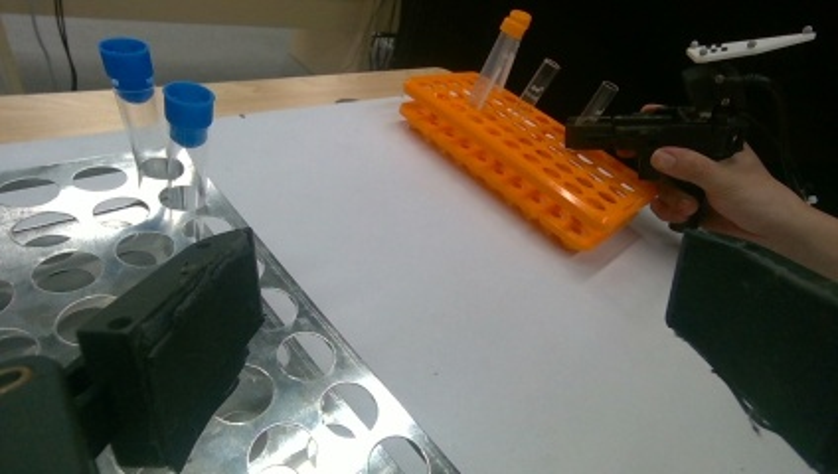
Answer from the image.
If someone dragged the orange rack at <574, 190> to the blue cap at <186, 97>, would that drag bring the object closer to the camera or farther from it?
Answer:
closer
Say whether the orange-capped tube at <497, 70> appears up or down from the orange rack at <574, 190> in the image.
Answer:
up
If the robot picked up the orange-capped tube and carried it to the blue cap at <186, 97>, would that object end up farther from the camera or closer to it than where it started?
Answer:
closer
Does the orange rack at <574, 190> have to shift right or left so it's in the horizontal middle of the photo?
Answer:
left
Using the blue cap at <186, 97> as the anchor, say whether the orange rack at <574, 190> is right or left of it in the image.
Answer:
right
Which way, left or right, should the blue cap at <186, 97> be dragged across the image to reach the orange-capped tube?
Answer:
right
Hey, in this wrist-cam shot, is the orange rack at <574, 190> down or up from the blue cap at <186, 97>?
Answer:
down
